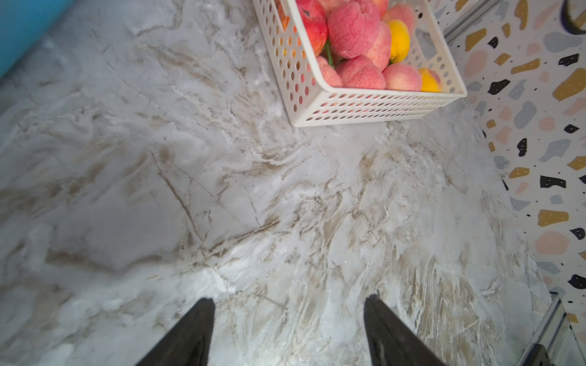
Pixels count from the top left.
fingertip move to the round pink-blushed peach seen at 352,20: right: 71 mm, up: 143 mm and forward: 225 mm
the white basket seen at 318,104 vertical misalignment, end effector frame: up: 65 mm
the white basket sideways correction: right: 31 mm
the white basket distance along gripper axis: 176 mm
